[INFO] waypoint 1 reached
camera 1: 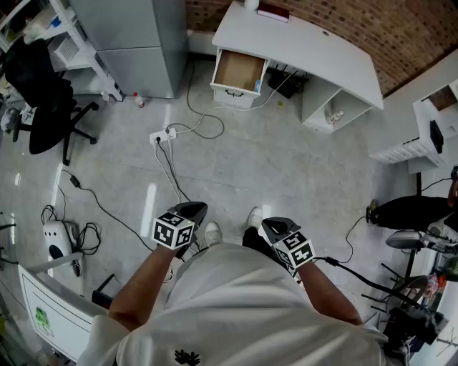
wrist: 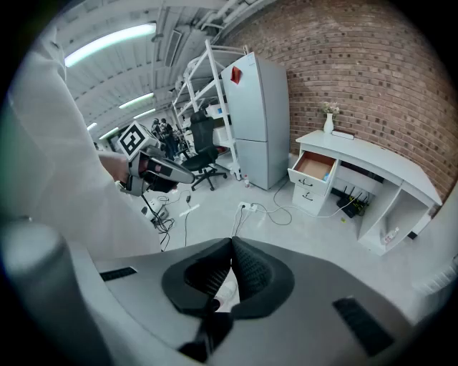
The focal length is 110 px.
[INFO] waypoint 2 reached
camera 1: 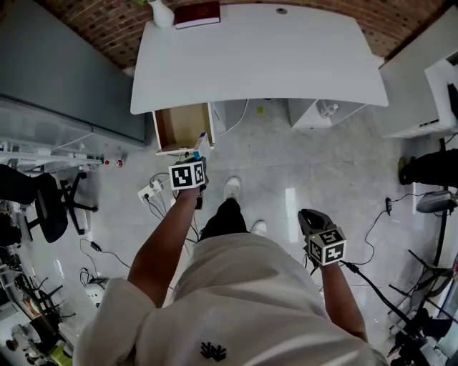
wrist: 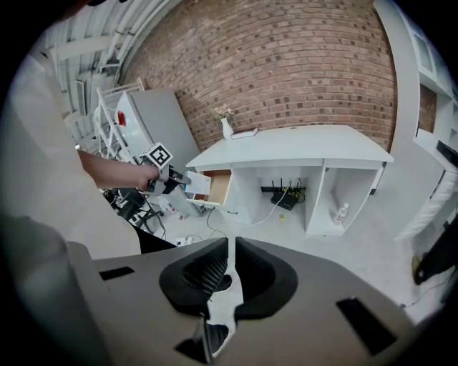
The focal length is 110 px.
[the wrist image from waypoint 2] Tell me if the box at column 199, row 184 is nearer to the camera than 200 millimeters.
No
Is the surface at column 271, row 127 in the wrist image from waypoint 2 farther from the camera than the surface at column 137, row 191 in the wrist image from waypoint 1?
Yes
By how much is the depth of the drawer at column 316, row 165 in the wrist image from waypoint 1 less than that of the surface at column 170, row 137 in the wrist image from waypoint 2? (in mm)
190
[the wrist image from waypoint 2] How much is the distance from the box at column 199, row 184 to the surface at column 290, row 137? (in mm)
667
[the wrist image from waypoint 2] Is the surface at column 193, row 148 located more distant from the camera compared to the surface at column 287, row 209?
Yes
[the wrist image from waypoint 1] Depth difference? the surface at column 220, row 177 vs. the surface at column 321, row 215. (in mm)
1170
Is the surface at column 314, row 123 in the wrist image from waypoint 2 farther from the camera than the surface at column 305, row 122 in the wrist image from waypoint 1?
No
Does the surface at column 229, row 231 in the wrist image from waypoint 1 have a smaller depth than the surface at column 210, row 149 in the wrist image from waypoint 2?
No
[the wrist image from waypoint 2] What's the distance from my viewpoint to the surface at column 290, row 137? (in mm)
648
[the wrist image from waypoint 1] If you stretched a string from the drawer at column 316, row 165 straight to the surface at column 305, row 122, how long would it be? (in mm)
692
